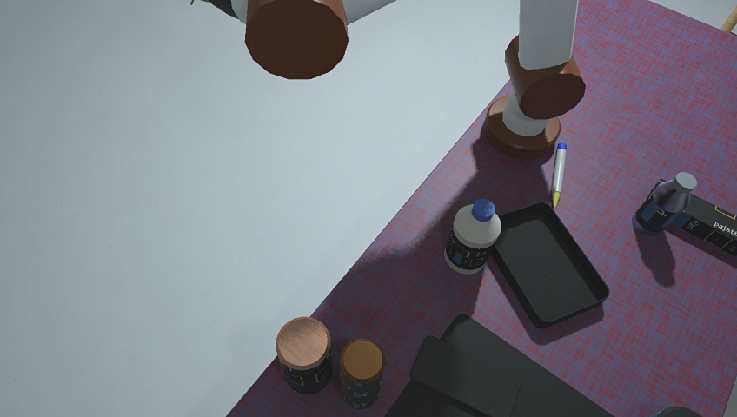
Need depth of the bottle located at x=472, y=237 from the camera. Tell me briefly.
Answer: That's 0.746 metres.
Judge whether the can located at x=361, y=373 lies more than 1.2 metres away from the camera. Write 1 for yes and 0 for no.
Answer: 0
Relative to the camera, is the point at x=527, y=232 nearer than the point at x=220, y=379? Write 1 for yes and 0 for no.
Answer: 1
Of the two, the point at x=107, y=205 and the marker located at x=558, y=173, which is closest to the camera? Tell me briefly.
Answer: That's the marker located at x=558, y=173.
How far is the marker located at x=558, y=173 away from the bottle located at x=472, y=237? Tell me briefly.
Answer: It's about 0.276 metres.
